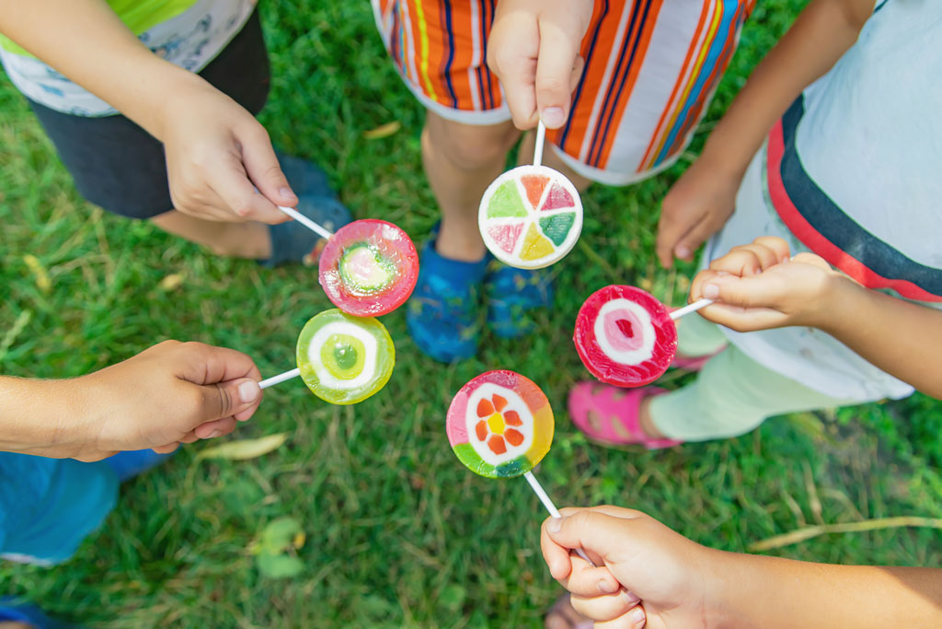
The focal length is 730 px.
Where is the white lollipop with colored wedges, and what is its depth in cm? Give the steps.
Location: (531, 214)
Opposite edges: (517, 267), (545, 127)
Span in pixels = sqrt((545 - 517)^2 + (267 - 127)^2) = 143 px
Actual span: about 6.6 cm
Depth = focal length * actual span / span in pixels = 730 * 6.6 / 143 = 33.7 cm
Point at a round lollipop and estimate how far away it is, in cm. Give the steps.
Location: (502, 429)
Opposite edges: (472, 380), (589, 561)
Span in pixels = sqrt((589 - 472)^2 + (561 - 380)^2) = 216 px
Actual span: about 10.4 cm
Depth = focal length * actual span / span in pixels = 730 * 10.4 / 216 = 35.1 cm
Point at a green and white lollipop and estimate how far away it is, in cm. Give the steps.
Location: (342, 357)
Opposite edges: (260, 383), (395, 349)
Span in pixels = sqrt((395 - 260)^2 + (383 - 349)^2) = 139 px
Actual span: about 6.9 cm
Depth = focal length * actual span / span in pixels = 730 * 6.9 / 139 = 36.2 cm
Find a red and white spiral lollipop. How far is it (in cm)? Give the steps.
Location: (627, 335)
Opposite edges: (573, 342), (711, 302)
Span in pixels = sqrt((711 - 573)^2 + (342 - 302)^2) = 144 px
Actual span: about 7.1 cm
Depth = focal length * actual span / span in pixels = 730 * 7.1 / 144 = 36.0 cm
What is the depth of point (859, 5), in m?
0.328
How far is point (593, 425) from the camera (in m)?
0.508
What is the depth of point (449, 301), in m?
0.498
